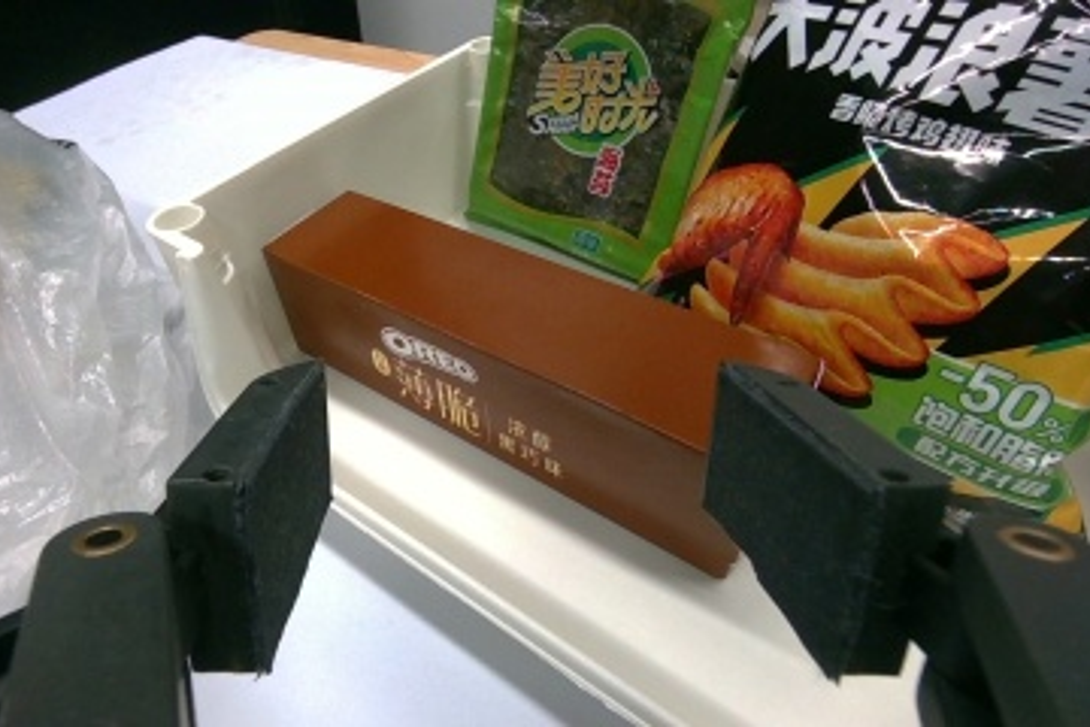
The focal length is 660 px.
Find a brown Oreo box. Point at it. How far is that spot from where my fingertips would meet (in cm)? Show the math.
Where the fingertips would meet: at (514, 401), depth ≈ 11.2 cm
Brown Oreo box: at (540, 358), depth ≈ 18.9 cm
Ahead = object depth - fingertip depth = 18.9 - 11.2 = 7.7 cm
Right of the fingertips ≈ 1.4 cm
Down from the fingertips ≈ -0.8 cm
Straight-line distance = sqrt(ahead^2 + right^2 + down^2) = sqrt(7.7^2 + 1.4^2 + (-0.8)^2) = 7.9 cm
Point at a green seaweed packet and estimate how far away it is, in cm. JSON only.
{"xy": [607, 68], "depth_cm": 26.0}
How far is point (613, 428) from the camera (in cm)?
17.8
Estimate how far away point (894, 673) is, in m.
0.074
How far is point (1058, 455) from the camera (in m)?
0.156
